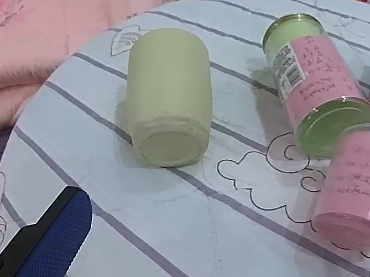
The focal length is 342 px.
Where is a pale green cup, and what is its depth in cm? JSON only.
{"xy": [168, 98], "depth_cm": 25.8}
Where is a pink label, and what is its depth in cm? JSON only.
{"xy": [312, 87], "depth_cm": 25.5}
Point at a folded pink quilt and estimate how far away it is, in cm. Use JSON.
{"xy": [15, 36], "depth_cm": 81.0}
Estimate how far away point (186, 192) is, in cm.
25.8
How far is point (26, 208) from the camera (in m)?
0.24
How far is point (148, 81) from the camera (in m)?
0.27
